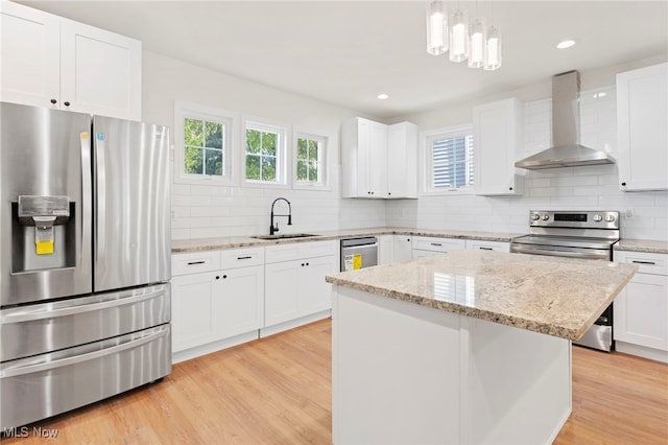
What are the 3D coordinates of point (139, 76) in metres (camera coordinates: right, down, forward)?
(-1.46, -1.09, 2.55)

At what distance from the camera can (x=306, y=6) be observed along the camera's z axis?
7.65ft

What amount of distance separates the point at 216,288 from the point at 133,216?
0.90m

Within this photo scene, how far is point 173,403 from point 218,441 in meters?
0.53

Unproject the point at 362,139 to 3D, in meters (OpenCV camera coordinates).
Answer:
(0.38, -1.10, 4.50)

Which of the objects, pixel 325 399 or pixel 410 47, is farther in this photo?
pixel 410 47

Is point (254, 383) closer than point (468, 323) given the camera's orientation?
No

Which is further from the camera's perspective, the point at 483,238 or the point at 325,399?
the point at 483,238

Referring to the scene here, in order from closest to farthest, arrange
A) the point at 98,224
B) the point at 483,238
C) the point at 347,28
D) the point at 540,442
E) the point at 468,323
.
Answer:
1. the point at 468,323
2. the point at 540,442
3. the point at 98,224
4. the point at 347,28
5. the point at 483,238

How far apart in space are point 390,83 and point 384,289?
10.1 ft

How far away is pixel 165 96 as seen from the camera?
3.12 metres

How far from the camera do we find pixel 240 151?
3.61 meters

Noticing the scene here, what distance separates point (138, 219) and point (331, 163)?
2.74 metres

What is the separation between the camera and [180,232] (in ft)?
10.4

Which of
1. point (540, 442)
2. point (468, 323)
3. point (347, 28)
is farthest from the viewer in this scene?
point (347, 28)

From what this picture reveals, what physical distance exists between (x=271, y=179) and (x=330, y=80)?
4.18ft

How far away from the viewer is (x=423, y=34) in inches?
107

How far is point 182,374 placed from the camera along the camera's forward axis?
8.23 ft

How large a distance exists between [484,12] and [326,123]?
2381 millimetres

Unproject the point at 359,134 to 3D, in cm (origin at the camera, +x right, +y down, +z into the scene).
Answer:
(34, -116, 446)

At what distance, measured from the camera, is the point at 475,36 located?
159 cm

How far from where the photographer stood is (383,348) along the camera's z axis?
54.1 inches

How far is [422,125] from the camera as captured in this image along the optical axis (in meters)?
4.91
